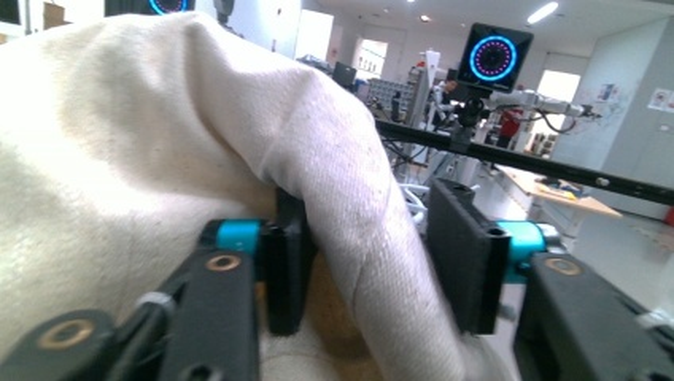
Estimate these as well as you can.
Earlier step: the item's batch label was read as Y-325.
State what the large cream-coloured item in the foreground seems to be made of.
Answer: Soft fabric
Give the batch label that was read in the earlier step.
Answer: Y-325
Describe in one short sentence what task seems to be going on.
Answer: A gripper seems to be handling a piece of cloth.
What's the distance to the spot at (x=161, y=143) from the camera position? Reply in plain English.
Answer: From the look of it, the spot at (x=161, y=143) is 5 inches from the camera.
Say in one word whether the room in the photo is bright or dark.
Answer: Bright
